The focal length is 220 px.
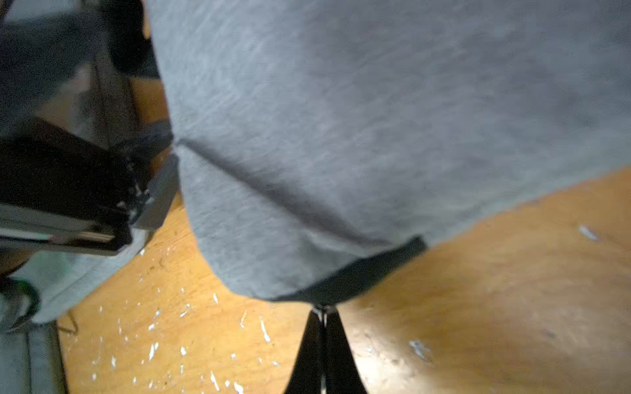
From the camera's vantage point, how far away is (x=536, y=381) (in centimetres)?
8.1

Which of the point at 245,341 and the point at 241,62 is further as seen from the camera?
the point at 245,341

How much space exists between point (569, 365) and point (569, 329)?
1.2cm

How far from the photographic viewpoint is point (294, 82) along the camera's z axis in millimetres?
87

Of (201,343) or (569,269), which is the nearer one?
(569,269)

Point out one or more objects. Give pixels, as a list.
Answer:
- grey cloth [340,137]

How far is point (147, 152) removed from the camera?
0.141 meters

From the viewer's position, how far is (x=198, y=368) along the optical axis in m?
0.165

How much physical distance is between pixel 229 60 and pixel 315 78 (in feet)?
0.127

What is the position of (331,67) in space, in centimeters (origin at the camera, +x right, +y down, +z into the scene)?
(0.6, -4.5, 8.4)

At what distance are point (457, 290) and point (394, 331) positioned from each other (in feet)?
0.110

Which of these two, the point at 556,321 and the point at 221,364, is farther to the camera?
the point at 221,364

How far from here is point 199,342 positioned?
165 mm

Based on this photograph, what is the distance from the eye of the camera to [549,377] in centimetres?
8.0

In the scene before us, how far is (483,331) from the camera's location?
8.9 centimetres

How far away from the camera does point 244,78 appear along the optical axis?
0.303ft

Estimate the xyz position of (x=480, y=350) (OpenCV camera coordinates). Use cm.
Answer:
(6.7, 5.8, 8.9)

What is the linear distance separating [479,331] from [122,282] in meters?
0.288
